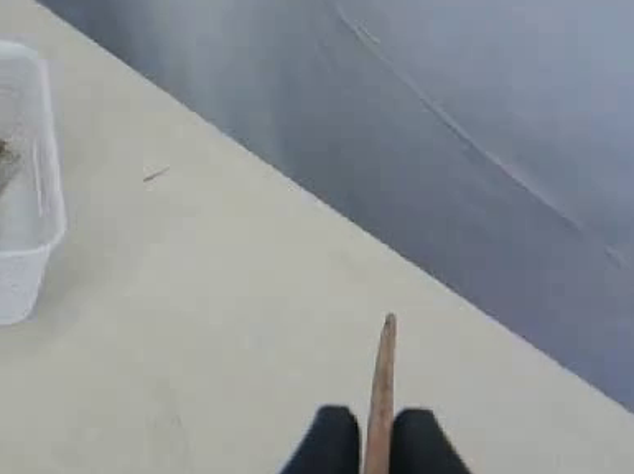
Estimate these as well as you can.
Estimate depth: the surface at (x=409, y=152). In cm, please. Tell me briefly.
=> It's roughly 90.4cm from the lens.
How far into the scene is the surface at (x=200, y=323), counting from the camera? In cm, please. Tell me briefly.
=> 52.1cm, roughly.
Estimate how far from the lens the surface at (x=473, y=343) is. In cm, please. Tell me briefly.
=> Roughly 58.5cm.
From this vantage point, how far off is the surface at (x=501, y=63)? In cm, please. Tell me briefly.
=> Its depth is about 78.3cm.
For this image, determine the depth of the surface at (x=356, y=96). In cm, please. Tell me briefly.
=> I'd estimate 89.0cm.
